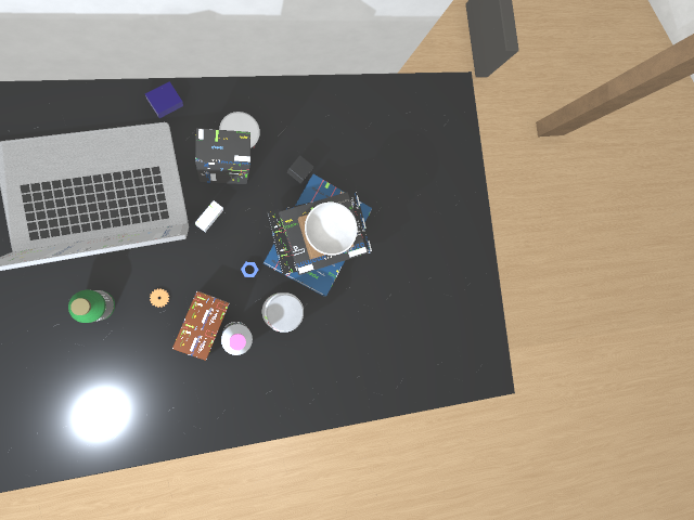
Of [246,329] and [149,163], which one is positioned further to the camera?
[149,163]

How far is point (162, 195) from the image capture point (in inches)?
41.29

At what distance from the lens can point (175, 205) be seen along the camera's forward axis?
1.054 metres

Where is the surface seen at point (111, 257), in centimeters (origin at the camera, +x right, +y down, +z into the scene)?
(-48.3, -0.6, 103.0)

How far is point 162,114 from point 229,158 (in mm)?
243

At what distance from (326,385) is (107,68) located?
1.120 meters

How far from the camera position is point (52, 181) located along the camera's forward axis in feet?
3.288

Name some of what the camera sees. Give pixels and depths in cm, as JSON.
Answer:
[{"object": "cube", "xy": [299, 169], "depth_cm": 109.4}, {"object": "box", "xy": [201, 325], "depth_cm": 99.3}, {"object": "bottle", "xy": [236, 338], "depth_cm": 91.6}]

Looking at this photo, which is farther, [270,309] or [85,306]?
[270,309]

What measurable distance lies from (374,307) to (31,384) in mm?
712

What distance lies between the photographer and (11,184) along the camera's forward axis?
986mm

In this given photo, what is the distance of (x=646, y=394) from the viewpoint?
2.199m

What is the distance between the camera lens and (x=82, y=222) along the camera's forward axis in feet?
3.315

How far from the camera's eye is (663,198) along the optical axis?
2.293 m

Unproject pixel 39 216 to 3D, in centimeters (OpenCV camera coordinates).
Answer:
(-60.7, -8.7, 99.2)

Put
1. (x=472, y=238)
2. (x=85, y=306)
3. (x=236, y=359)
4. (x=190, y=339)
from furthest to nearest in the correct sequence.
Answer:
(x=472, y=238), (x=236, y=359), (x=190, y=339), (x=85, y=306)

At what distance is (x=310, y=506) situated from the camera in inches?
72.11

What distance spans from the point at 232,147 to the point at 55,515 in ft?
4.785
